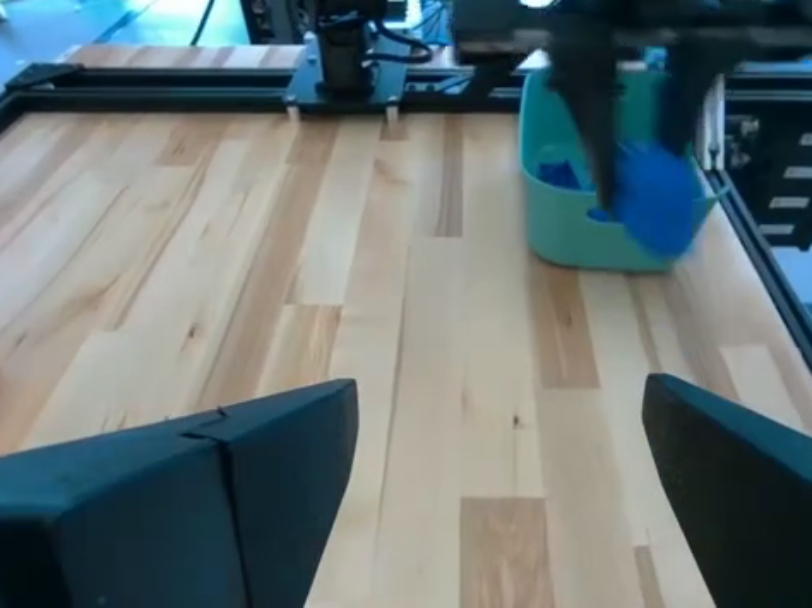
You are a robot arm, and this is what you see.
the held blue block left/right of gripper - right
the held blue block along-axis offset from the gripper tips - 167 millimetres
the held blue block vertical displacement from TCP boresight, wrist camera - up 18 millimetres
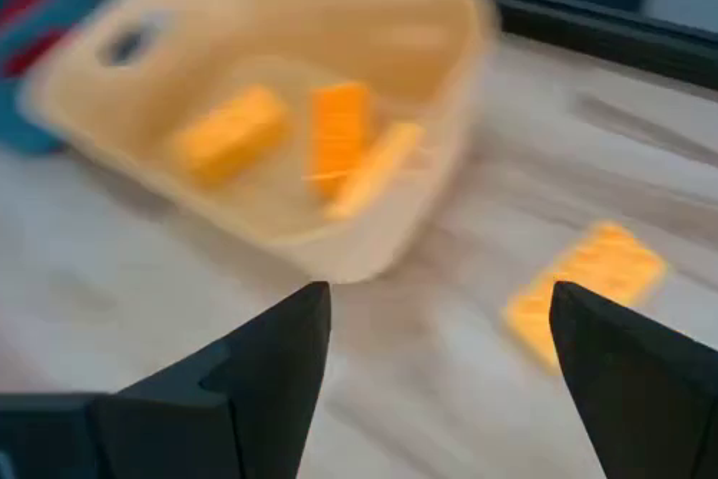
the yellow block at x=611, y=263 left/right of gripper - right
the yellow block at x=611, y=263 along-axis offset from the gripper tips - 85 millimetres
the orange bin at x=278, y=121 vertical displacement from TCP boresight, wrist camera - up 14 millimetres
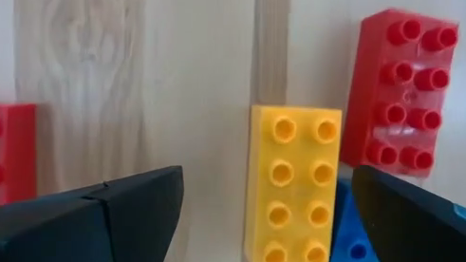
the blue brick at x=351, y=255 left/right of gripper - right
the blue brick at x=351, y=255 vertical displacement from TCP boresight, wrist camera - down 34 millimetres
